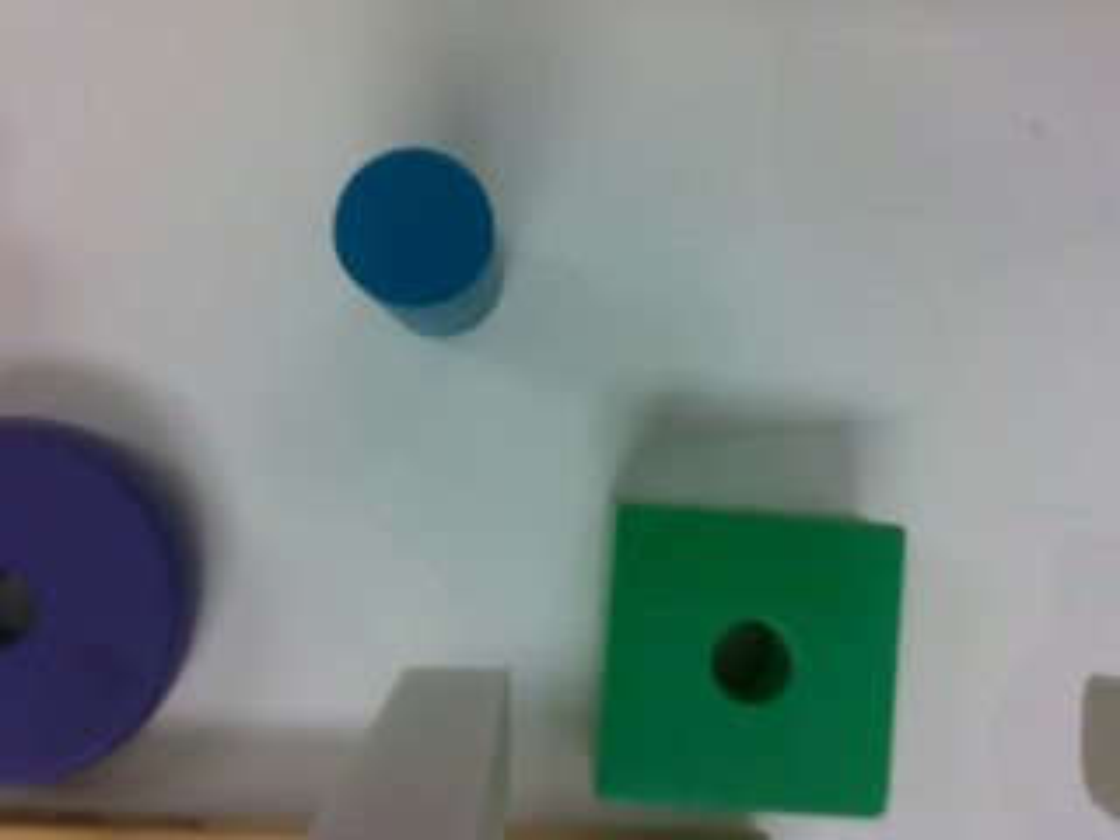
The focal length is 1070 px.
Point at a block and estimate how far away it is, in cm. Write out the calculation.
Location: (754, 642)
Endpoints: (608, 653), (894, 672)
Span in the image = sqrt((894 - 608)**2 + (672 - 653)**2) = 287 px
Real span ~ 5.9 cm
Distance = focal length * real span / span in the image = 1070 * 5.9 / 287 = 22.0 cm
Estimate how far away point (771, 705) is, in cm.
22.2
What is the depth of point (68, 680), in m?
0.23
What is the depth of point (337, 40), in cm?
25.2
